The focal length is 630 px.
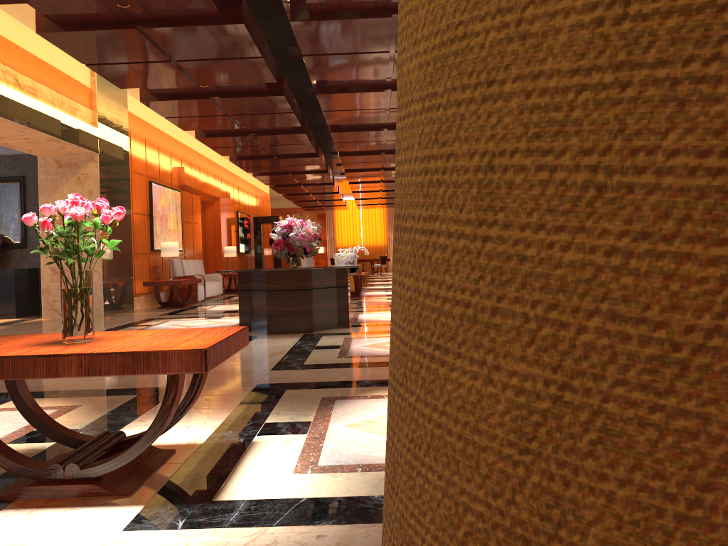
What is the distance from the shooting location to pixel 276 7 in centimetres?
829

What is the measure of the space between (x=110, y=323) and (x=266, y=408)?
21.4 ft

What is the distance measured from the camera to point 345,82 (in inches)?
360

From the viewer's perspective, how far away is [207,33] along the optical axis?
6727 millimetres

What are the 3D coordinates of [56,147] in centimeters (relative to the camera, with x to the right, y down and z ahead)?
(-482, -157, 988)

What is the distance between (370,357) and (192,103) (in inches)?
236

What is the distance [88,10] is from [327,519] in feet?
19.4

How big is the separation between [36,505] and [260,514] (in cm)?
83

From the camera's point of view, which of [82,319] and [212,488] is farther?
[82,319]

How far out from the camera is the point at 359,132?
1233 cm

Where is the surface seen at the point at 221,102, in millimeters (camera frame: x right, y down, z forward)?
(-2171, -2221, 9596)

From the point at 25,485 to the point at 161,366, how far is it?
73 centimetres

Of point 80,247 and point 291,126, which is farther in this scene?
point 291,126

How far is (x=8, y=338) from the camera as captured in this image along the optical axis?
2.77m

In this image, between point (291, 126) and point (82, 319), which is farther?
point (291, 126)

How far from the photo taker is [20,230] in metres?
11.6

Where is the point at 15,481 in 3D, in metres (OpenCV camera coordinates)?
(-1.35, 0.91, 2.45)

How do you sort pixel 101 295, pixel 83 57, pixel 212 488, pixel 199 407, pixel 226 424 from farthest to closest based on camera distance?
1. pixel 101 295
2. pixel 83 57
3. pixel 199 407
4. pixel 226 424
5. pixel 212 488

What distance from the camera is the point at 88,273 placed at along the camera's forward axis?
2499 millimetres

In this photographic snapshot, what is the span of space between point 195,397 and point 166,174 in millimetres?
12304

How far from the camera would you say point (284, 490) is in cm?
227

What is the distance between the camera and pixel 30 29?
8746 mm

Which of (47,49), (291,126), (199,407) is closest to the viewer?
(199,407)
